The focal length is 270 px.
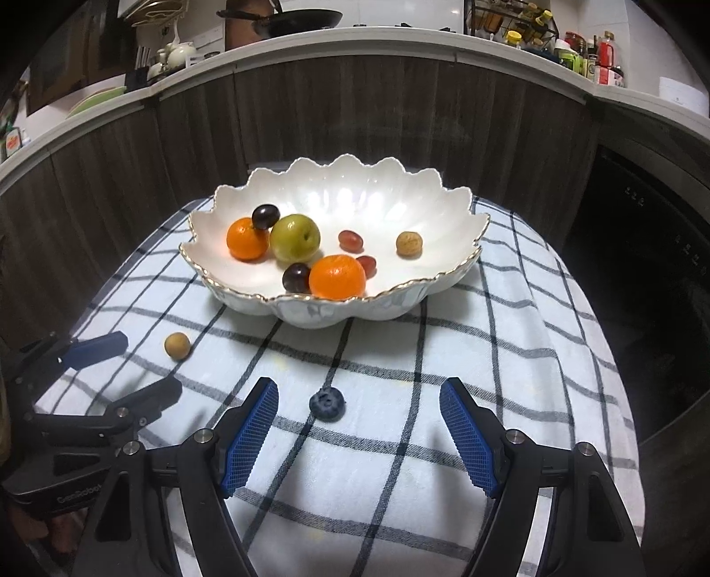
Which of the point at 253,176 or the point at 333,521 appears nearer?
the point at 333,521

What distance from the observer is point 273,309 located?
160 mm

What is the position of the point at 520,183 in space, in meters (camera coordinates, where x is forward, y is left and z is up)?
(0.589, -0.432, 0.330)

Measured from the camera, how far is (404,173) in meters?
0.316

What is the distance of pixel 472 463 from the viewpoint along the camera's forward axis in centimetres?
7.5

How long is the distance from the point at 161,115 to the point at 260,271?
36.52 inches

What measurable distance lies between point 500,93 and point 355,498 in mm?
766

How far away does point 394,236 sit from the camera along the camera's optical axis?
11.85 inches

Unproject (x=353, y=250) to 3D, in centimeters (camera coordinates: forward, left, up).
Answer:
(27.6, 0.7, 5.7)

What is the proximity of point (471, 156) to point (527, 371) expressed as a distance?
613 mm

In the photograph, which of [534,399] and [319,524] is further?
[534,399]

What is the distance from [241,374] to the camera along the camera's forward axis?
0.184m

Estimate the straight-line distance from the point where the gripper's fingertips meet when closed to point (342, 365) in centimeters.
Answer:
6.4

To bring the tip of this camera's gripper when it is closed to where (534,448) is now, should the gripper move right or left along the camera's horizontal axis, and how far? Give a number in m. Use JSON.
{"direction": "right", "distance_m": 0.053}

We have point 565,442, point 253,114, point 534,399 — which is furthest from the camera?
point 253,114

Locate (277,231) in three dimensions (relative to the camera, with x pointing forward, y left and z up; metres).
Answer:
(0.237, 0.076, 0.068)

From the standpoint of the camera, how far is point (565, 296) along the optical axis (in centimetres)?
23.2

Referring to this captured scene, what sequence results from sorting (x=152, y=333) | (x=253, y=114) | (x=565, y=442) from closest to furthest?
(x=565, y=442) → (x=152, y=333) → (x=253, y=114)

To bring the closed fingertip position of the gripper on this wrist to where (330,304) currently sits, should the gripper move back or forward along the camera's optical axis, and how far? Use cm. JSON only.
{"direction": "forward", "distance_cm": 1.9}

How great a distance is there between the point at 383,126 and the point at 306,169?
15.27 inches

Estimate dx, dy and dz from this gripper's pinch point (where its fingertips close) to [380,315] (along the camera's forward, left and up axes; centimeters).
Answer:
(4.9, -1.3, 3.0)

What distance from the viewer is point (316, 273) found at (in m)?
0.207

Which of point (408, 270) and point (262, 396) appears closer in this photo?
point (262, 396)

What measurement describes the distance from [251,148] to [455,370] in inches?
32.21

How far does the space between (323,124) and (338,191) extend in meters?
0.422

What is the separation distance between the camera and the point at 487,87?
43.7cm

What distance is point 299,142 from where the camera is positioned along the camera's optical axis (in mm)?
649
